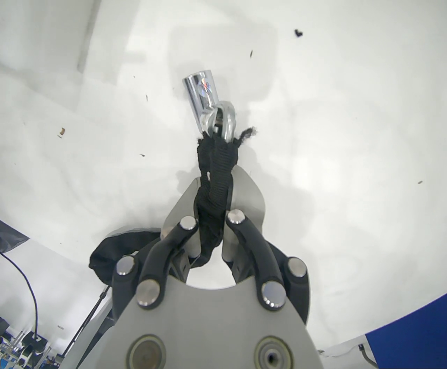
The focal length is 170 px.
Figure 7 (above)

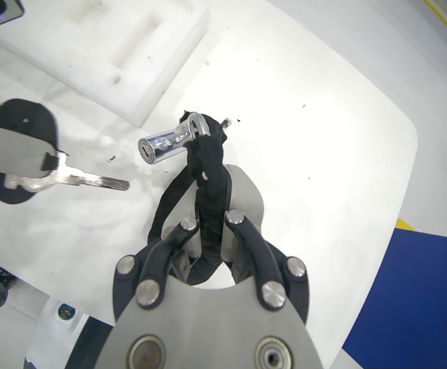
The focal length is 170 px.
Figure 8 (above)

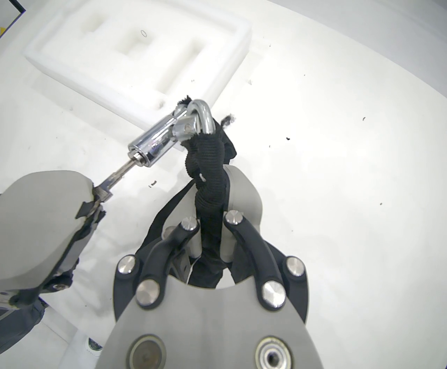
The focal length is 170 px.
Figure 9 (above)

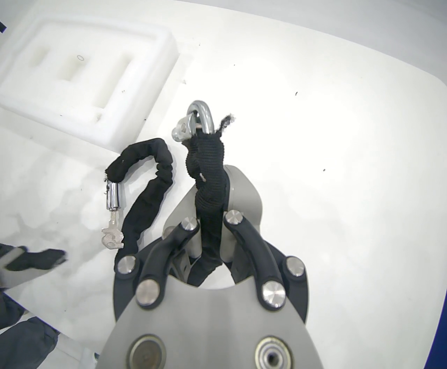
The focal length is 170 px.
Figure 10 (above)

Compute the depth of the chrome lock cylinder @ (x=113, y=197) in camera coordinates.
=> 0.232 m.
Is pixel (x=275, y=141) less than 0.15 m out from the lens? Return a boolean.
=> False
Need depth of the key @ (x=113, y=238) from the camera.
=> 0.214 m.
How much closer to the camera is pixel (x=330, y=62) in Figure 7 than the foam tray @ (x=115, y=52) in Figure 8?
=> 0.111 m.
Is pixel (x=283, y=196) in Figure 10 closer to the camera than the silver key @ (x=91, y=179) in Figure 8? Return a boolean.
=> False
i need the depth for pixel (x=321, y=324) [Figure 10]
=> 0.197 m.
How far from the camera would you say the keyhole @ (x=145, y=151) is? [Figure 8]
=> 0.112 m.
